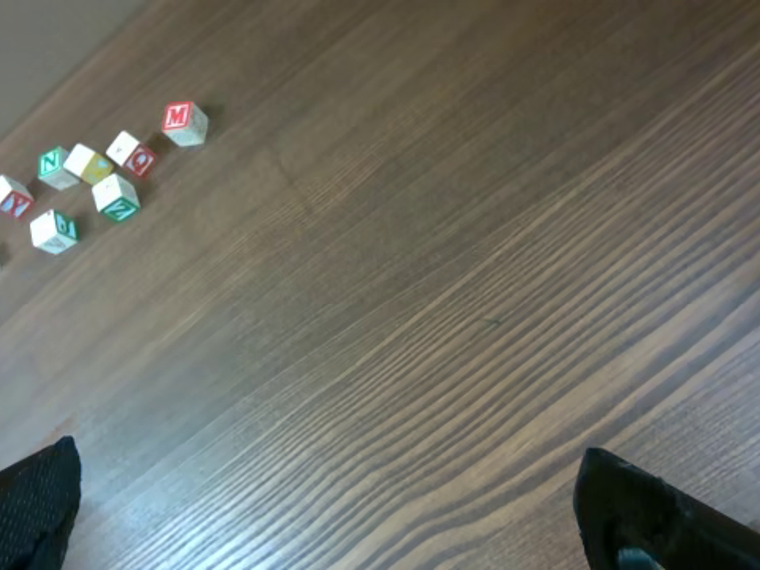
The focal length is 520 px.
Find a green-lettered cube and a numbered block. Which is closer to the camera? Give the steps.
Green-lettered cube: pixel (56, 176), depth ~ 54.9 cm
Numbered block: pixel (186, 121), depth ~ 49.5 cm
Depths: 49.5 < 54.9
Closer to the camera: numbered block
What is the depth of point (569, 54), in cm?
41.1
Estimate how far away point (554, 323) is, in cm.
35.6
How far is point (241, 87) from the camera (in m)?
0.52
